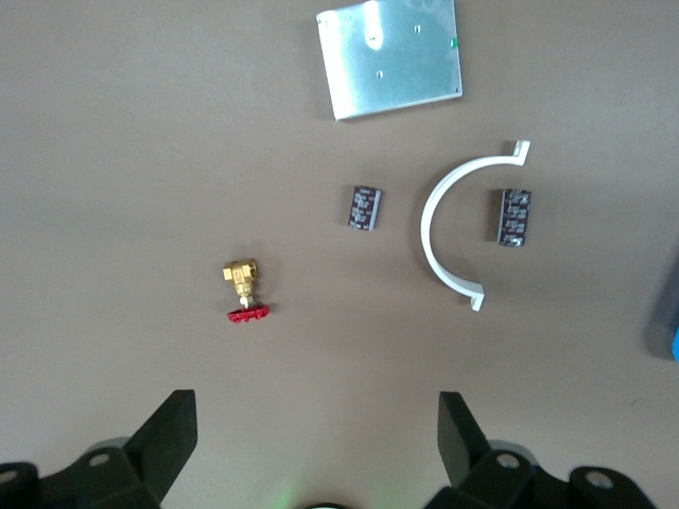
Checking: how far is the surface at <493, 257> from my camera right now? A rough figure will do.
I'd say 50 cm.
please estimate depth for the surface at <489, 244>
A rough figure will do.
About 49 cm.
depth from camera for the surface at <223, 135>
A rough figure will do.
47 cm from the camera.
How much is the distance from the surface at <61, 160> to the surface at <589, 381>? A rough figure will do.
That's roughly 72 cm.
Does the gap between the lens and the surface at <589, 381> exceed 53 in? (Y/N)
N
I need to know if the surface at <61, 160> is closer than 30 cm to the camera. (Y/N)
N
